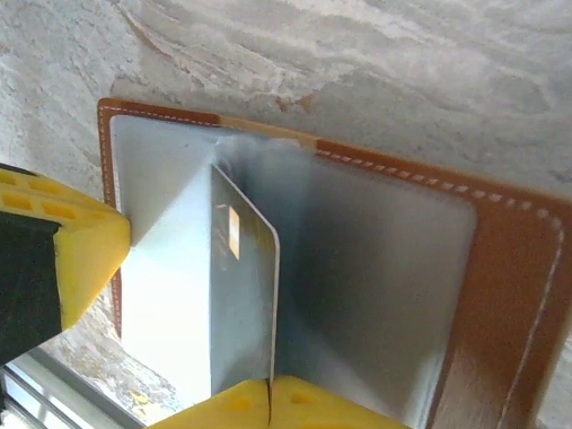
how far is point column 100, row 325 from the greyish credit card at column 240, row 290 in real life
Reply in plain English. Somewhere around 0.124 metres.
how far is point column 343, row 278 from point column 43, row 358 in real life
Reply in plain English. Somewhere around 0.226 metres.
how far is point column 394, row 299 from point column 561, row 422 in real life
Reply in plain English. Somewhere around 0.052 metres.
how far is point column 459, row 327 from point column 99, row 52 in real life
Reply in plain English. Somewhere around 0.147 metres.
